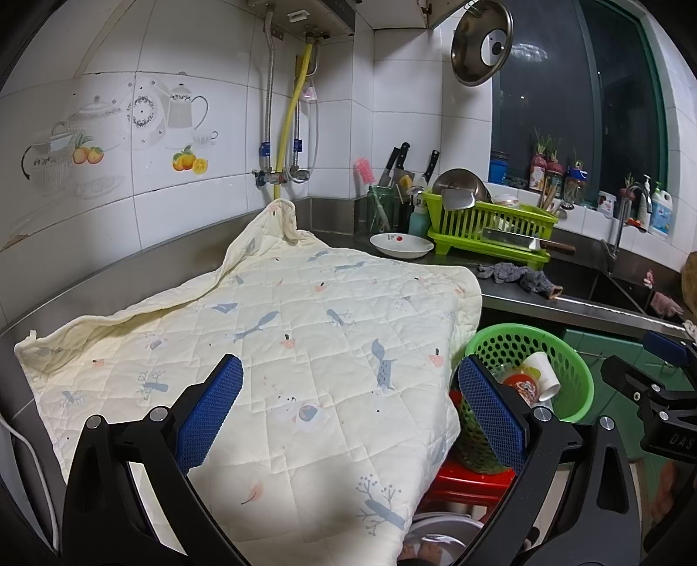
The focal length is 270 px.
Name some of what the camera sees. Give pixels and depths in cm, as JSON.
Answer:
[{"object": "white paper cup", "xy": [543, 375], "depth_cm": 39.0}, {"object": "cream quilted cloth", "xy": [270, 340], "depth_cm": 37.3}]

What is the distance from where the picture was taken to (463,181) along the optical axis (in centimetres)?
69.7

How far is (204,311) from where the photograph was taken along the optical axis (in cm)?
42.6

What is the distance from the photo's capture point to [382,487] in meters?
0.183

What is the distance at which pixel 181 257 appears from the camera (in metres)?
0.477

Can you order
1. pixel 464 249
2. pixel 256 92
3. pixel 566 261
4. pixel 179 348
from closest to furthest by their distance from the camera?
pixel 179 348
pixel 256 92
pixel 464 249
pixel 566 261

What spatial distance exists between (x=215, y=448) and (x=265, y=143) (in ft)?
2.278

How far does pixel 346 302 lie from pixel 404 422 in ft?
0.859

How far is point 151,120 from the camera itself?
0.333 m

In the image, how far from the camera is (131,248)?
37.5 centimetres

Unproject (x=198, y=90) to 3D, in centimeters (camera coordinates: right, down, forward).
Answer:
(-33.0, -41.6, 40.3)

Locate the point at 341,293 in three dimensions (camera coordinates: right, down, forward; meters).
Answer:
(-0.018, 0.024, 0.512)

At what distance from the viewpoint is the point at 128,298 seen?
1.193 ft

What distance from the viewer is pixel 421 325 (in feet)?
1.389

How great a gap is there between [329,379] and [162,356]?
0.250m

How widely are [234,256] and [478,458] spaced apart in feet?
2.189

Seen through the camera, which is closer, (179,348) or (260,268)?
(179,348)

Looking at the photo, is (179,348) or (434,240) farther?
(434,240)
